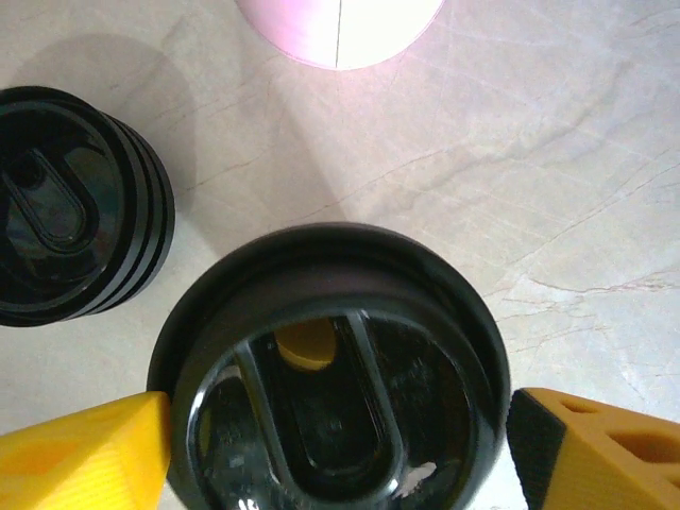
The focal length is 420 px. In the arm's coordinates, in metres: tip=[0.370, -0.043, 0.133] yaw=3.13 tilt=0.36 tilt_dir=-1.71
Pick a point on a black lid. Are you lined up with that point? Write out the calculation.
Black lid: pixel (329, 372)
Where the gripper would land: (341, 412)
Offset right in the picture ≈ -0.002 m
Offset up in the picture ≈ 0.009 m
Picture right, in the arm's axes = (cos(yaw), sin(yaw)) = (cos(3.13), sin(3.13)) = (-1.000, 0.012)
Picture up, in the arm's axes = (-sin(yaw), cos(yaw)) = (-0.012, -1.000)
Move = offset right · picture right + offset up · picture up = -0.002 · (-1.000, 0.012) + 0.009 · (-0.012, -1.000) = (0.002, -0.009) m
Goal = tip + move = (0.370, -0.043) + (0.002, -0.009) = (0.372, -0.052) m
Distance to move = √(0.002² + (-0.009)²) = 0.009 m
Lined up (within 0.02 m)? 0.009 < 0.02, so yes
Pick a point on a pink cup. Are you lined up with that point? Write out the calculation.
Pink cup: pixel (340, 27)
Where the gripper would land: (341, 412)
Offset right in the picture ≈ 0.005 m
Offset up in the picture ≈ 0.111 m
Picture right, in the arm's axes = (cos(yaw), sin(yaw)) = (cos(3.13), sin(3.13)) = (-1.000, 0.012)
Picture up, in the arm's axes = (-sin(yaw), cos(yaw)) = (-0.012, -1.000)
Move = offset right · picture right + offset up · picture up = 0.005 · (-1.000, 0.012) + 0.111 · (-0.012, -1.000) = (-0.006, -0.111) m
Goal = tip + move = (0.370, -0.043) + (-0.006, -0.111) = (0.364, -0.154) m
Distance to move = √((-0.006)² + (-0.111)²) = 0.111 m
Lined up (within 0.02 m)? 0.111 ≥ 0.02, so no
